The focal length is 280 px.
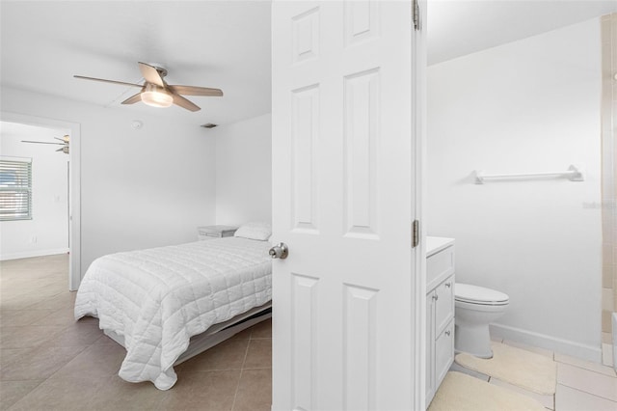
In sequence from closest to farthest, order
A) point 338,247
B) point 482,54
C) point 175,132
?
point 338,247 → point 482,54 → point 175,132

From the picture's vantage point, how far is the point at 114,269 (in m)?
2.36

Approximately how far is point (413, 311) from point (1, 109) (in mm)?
4695

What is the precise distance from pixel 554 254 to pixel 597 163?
0.71 meters

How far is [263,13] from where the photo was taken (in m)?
1.99

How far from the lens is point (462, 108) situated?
2559 millimetres

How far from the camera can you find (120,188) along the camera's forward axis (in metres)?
4.18

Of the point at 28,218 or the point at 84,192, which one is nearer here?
the point at 84,192

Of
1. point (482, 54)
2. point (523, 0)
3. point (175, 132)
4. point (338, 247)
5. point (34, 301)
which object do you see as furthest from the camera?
point (175, 132)

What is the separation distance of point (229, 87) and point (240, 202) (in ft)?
6.84

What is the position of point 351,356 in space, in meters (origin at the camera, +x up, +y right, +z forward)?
(-0.60, 0.17, 1.13)

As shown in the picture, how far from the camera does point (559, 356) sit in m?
2.11

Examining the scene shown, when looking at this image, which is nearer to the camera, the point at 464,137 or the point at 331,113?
the point at 331,113

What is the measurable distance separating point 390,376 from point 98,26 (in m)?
2.95

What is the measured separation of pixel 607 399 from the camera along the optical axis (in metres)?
1.64

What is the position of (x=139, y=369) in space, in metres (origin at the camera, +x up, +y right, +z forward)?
(-1.03, -1.06, 1.77)

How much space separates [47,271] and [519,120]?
21.4 feet

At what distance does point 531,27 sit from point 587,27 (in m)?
0.36

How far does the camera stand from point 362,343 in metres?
1.10

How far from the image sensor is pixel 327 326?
118 centimetres

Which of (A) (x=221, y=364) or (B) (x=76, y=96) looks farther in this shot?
(B) (x=76, y=96)

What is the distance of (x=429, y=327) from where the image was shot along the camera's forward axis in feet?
4.90

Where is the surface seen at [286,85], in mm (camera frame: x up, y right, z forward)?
(550, -99, 1295)
